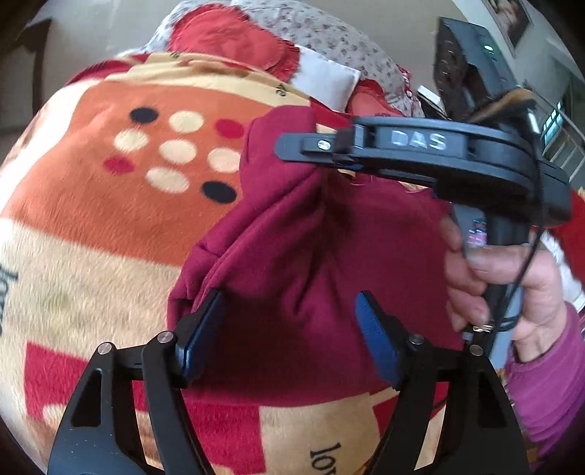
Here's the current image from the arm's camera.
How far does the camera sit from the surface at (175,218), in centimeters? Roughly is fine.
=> 18 cm.
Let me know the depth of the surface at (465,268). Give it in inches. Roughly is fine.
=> 4 in.
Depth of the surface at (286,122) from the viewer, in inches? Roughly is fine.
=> 6 in.
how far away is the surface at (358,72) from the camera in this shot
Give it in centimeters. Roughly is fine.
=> 73 cm.
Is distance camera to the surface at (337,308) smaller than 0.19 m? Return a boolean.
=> True
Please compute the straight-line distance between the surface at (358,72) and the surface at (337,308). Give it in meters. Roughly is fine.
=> 0.99 m.
